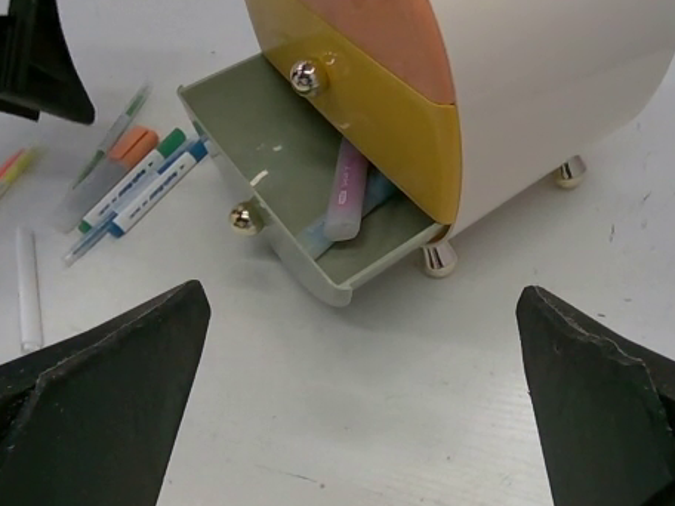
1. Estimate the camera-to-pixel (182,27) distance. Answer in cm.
64.9
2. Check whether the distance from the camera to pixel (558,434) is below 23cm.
Yes
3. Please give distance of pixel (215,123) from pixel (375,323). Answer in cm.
18.5
